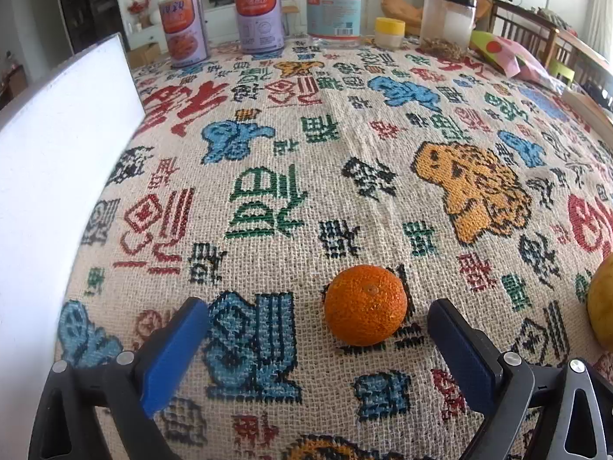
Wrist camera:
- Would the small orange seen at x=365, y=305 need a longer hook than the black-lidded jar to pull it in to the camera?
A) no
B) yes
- A) no
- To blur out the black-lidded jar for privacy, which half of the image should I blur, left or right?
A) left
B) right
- B) right
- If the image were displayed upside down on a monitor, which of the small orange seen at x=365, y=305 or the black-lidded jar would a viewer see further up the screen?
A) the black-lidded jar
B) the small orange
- B) the small orange
